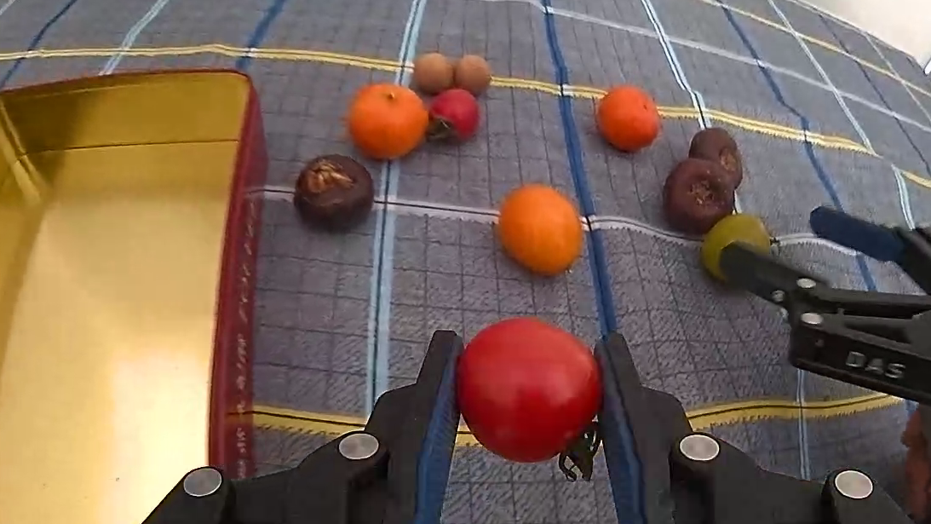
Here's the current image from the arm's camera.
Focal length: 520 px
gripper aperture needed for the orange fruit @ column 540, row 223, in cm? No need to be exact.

About 4cm across.

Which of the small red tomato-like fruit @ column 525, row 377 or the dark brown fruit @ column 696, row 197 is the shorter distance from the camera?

The small red tomato-like fruit is in front.

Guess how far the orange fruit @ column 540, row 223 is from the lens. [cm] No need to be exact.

Estimated at 22cm.

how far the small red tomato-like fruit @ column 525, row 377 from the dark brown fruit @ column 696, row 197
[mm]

Estimated: 201mm.

